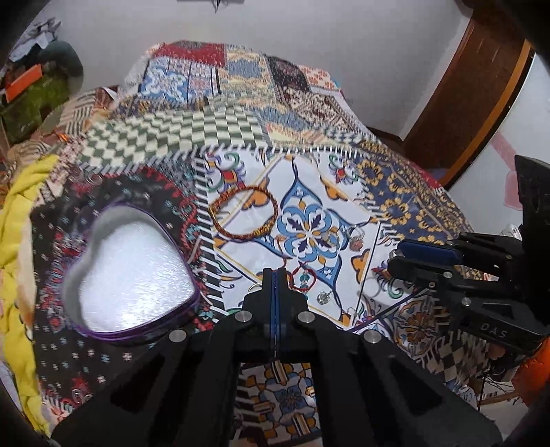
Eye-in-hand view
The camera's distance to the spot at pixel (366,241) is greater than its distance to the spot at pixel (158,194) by 37 mm.
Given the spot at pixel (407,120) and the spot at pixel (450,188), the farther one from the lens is the spot at pixel (407,120).
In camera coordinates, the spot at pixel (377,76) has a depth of 1351 mm.
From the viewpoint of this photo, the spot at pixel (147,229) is 140 mm away.
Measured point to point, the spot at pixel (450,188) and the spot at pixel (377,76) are 1115 mm apart.
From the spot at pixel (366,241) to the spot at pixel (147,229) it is 217 mm.
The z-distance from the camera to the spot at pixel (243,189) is 207 mm.
